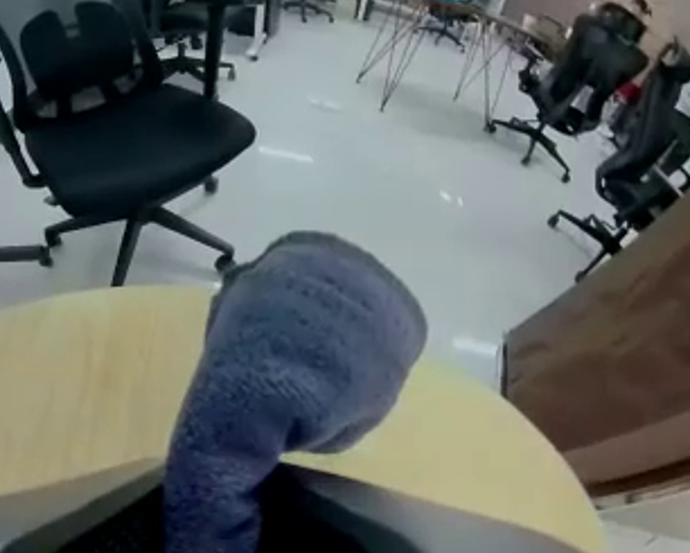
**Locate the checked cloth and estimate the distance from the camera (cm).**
not in frame

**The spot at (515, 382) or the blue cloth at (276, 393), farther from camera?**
spot at (515, 382)

